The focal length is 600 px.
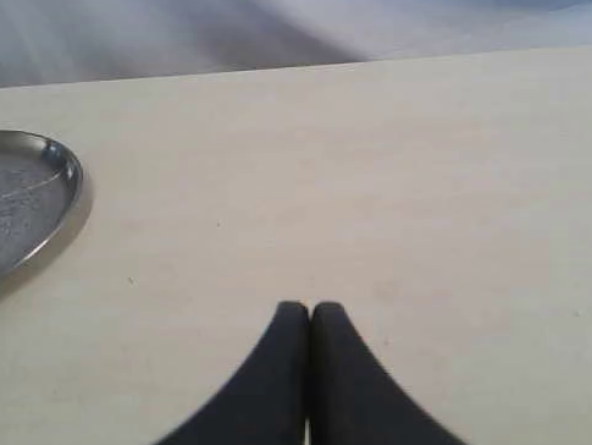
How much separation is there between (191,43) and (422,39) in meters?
0.403

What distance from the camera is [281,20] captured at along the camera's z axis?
100.6 centimetres

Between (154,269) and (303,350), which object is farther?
(154,269)

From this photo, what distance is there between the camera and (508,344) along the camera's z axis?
346 millimetres

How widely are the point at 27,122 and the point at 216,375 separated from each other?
1.383 feet

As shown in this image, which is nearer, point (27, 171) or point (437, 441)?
point (437, 441)

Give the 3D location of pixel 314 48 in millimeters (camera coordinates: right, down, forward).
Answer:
(32, -301, 1029)

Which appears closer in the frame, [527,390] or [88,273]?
[527,390]

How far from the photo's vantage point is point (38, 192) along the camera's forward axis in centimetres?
50.6

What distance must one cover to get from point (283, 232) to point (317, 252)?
35mm

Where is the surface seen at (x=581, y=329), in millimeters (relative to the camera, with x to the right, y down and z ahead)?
(163, 61, 351)

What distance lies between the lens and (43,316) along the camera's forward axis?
39.2 centimetres

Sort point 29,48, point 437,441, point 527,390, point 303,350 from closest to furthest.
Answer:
1. point 437,441
2. point 303,350
3. point 527,390
4. point 29,48

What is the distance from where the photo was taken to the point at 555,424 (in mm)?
304

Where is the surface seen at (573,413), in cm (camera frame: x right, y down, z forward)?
(13.8, 9.5, 30.8)

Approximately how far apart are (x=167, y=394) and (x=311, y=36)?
31.58 inches

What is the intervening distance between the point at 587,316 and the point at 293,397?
32.7 centimetres

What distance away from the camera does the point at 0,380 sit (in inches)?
13.82

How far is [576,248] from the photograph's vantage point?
408 mm

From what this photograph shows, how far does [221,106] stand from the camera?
633mm

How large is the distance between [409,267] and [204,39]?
2.520ft

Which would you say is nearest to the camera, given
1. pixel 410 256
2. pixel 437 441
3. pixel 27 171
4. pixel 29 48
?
pixel 437 441

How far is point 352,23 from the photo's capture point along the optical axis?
0.996m
